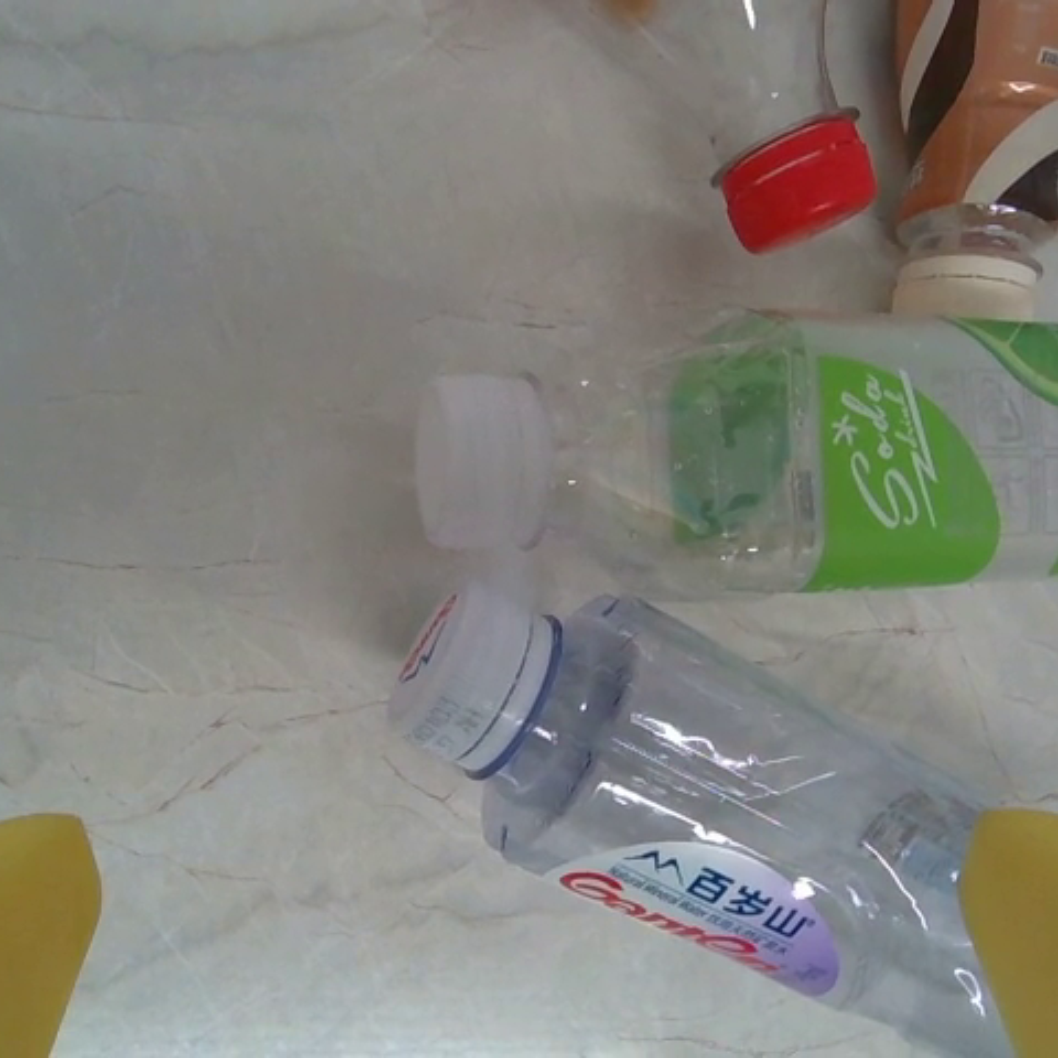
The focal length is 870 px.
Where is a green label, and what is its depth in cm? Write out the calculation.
Position in the image: (909, 494)
Edges: (902, 585), (912, 382)
Apparent size = √((912 - 902)² + (585 - 382)²) = 203 px
Physical size ≈ 3.8 cm
Depth = focal length · physical size / apparent size = 870 · 3.8 / 203 = 16.3 cm
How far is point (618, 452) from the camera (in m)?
0.156
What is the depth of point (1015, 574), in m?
0.170
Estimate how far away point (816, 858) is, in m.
0.153
